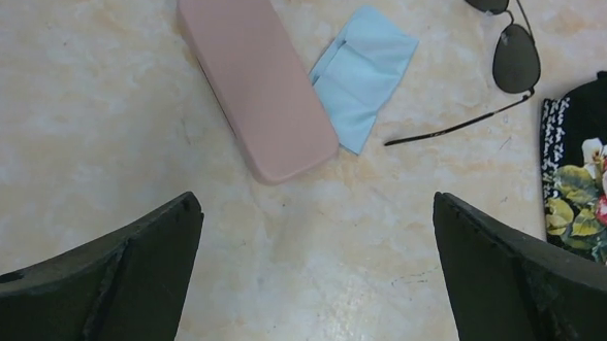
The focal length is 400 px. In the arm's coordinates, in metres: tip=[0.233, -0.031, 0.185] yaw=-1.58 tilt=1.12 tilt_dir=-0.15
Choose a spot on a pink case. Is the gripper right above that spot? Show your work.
Pink case: at (232, 30)
Going straight down, the gripper lands at: (256, 224)
Offset right in the picture ~ -0.028 m
Offset up in the picture ~ 0.142 m
Picture right, in the arm's axes = (cos(yaw), sin(yaw)) = (cos(-1.58), sin(-1.58)) = (-0.009, -1.000)
Picture up, in the arm's axes = (-sin(yaw), cos(yaw)) = (1.000, -0.009)
Move = offset right * picture right + offset up * picture up = -0.028 * (-0.009, -1.000) + 0.142 * (1.000, -0.009) = (0.142, 0.027) m
New position = tip + move = (0.233, -0.031) + (0.142, 0.027) = (0.375, -0.004) m
Length of the move = sqrt(0.142**2 + 0.027**2) = 0.145 m
Lined up (within 0.02 m)? 0.145 >= 0.02, so no
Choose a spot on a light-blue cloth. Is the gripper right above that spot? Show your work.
Light-blue cloth: at (358, 71)
Going straight down, the gripper lands at: (256, 224)
Offset right in the picture ~ 0.081 m
Offset up in the picture ~ 0.132 m
Picture right, in the arm's axes = (cos(yaw), sin(yaw)) = (cos(-1.58), sin(-1.58)) = (-0.009, -1.000)
Picture up, in the arm's axes = (-sin(yaw), cos(yaw)) = (1.000, -0.009)
Move = offset right * picture right + offset up * picture up = 0.081 * (-0.009, -1.000) + 0.132 * (1.000, -0.009) = (0.131, -0.082) m
New position = tip + move = (0.233, -0.031) + (0.131, -0.082) = (0.364, -0.113) m
Length of the move = sqrt(0.131**2 + (-0.082)**2) = 0.155 m
Lined up (within 0.02 m)? 0.155 >= 0.02, so no
